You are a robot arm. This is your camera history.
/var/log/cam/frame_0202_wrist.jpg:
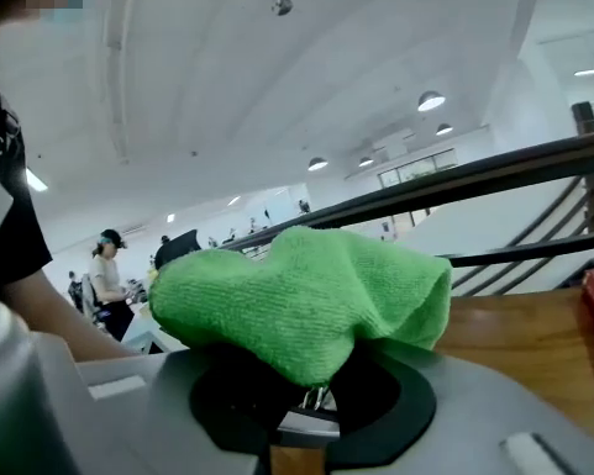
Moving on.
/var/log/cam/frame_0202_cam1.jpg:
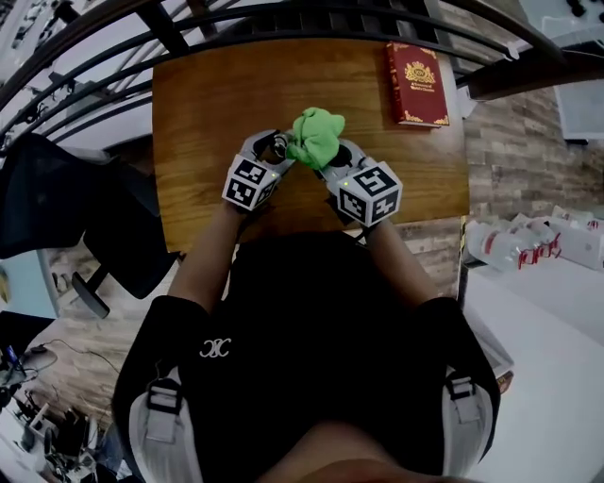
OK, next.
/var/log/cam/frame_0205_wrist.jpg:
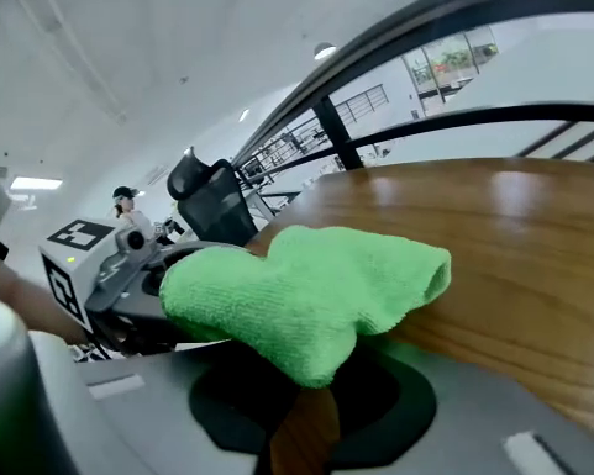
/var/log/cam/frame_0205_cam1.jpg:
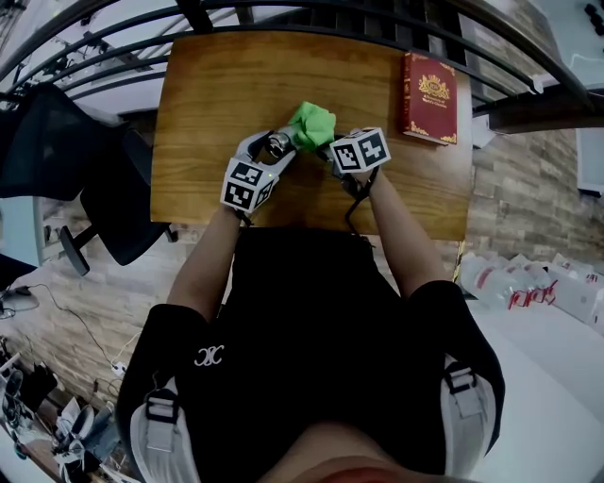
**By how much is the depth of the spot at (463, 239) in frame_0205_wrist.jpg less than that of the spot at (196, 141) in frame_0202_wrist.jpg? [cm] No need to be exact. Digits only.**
326

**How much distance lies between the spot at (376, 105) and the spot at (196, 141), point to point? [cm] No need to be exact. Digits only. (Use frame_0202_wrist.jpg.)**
406

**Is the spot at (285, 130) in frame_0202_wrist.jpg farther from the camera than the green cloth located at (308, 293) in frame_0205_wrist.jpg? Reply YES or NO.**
YES

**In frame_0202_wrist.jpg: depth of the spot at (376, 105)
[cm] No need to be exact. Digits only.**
357

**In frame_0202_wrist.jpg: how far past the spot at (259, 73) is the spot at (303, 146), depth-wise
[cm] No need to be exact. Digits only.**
267

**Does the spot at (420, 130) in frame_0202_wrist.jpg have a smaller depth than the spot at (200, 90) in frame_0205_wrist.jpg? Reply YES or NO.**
NO

